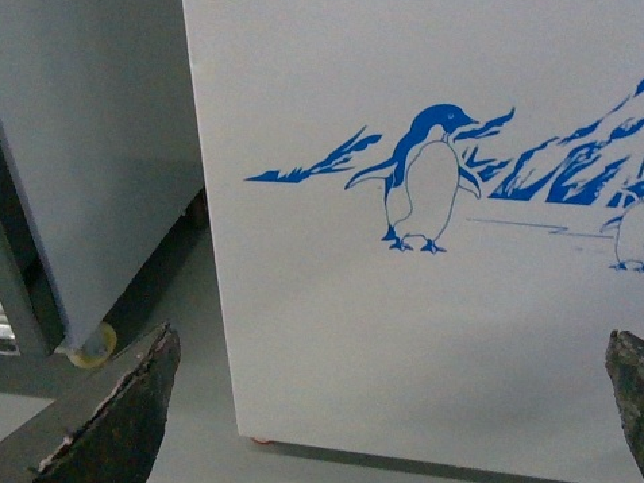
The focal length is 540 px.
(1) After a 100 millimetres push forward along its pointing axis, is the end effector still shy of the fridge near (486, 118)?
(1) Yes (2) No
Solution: (1) Yes
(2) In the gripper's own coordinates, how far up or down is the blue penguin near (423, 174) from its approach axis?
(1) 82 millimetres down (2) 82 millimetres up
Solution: (1) 82 millimetres down
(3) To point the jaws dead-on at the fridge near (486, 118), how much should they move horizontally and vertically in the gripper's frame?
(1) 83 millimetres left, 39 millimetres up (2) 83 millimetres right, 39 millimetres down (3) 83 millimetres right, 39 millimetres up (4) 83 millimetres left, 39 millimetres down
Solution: (2) 83 millimetres right, 39 millimetres down
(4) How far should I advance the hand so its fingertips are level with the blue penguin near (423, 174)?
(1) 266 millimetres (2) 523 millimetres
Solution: (1) 266 millimetres
